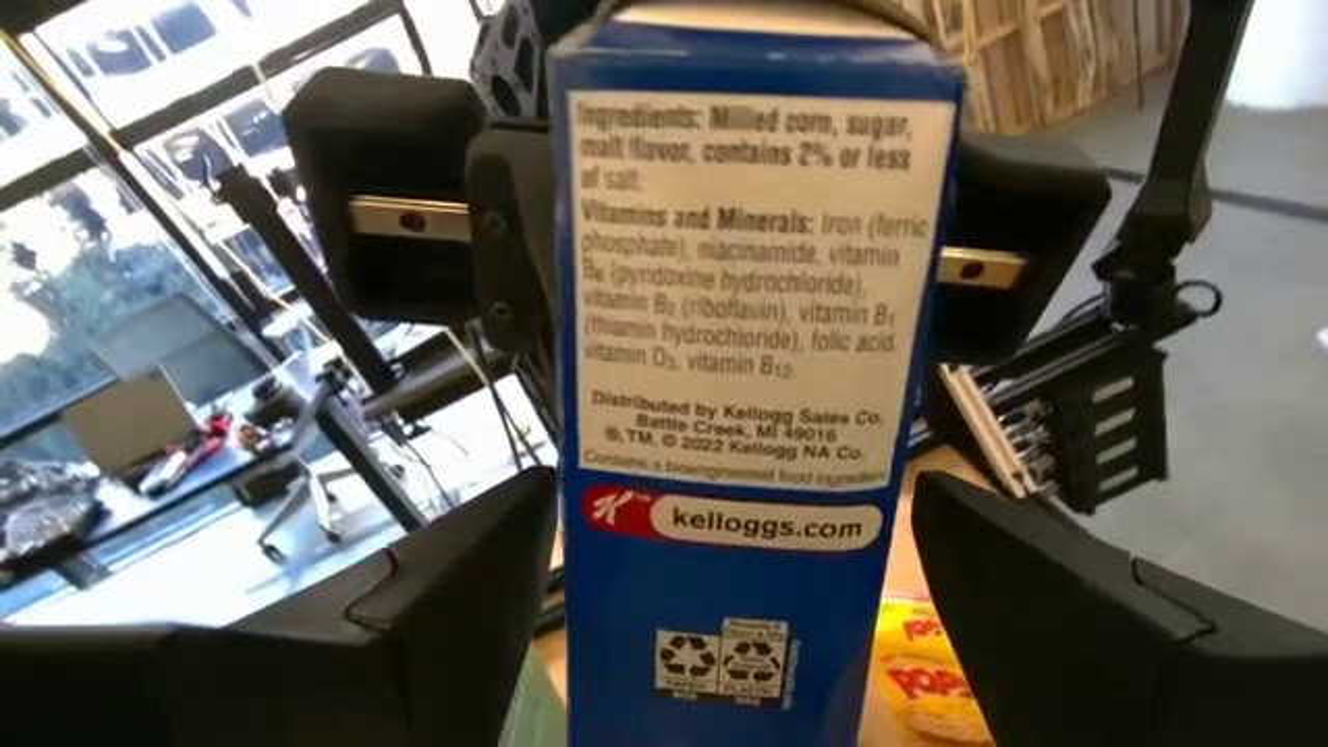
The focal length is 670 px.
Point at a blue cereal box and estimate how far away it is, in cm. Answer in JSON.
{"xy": [758, 115], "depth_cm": 6.7}
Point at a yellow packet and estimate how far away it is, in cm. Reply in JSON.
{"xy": [924, 683], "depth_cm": 44.3}
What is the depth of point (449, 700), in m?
0.069
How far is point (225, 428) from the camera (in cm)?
204.5
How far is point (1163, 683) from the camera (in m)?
0.058
